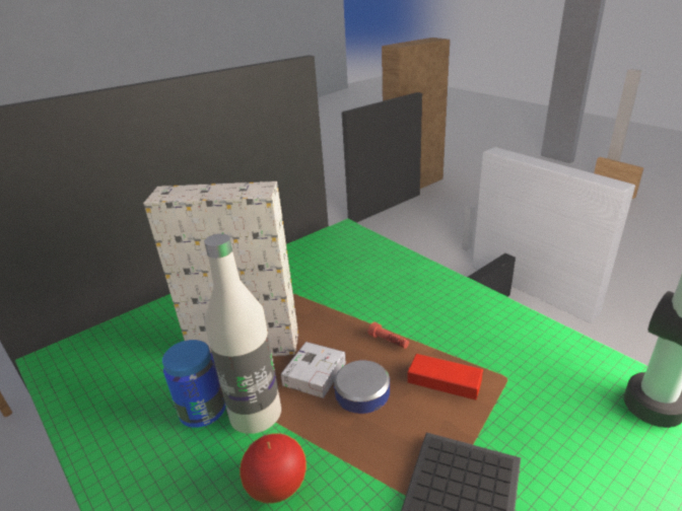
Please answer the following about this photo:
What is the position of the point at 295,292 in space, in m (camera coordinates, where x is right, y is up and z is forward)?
(-0.092, -0.077, 1.015)

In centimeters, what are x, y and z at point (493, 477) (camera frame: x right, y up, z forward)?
(19.4, -28.2, 60.7)

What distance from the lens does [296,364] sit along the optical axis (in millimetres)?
795

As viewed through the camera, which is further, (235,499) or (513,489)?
(235,499)

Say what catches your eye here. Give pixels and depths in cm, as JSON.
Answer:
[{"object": "bottle", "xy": [240, 344], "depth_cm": 63.2}, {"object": "can", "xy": [361, 386], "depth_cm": 73.2}, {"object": "box", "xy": [252, 250], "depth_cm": 74.6}]

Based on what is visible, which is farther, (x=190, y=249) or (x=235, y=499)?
(x=190, y=249)

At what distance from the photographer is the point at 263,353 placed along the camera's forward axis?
66.4 centimetres

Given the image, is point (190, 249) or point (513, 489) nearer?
point (513, 489)

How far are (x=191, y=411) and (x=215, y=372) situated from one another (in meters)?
0.062

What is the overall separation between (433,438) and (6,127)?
2.760 ft

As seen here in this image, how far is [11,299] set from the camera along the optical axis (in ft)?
3.128

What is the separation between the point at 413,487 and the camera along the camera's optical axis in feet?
1.997

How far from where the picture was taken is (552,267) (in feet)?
6.734

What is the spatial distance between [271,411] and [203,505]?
144mm

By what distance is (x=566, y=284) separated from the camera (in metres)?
2.028

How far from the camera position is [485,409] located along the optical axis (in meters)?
0.720

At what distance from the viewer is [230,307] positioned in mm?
618

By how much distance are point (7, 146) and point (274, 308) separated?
52.5 centimetres
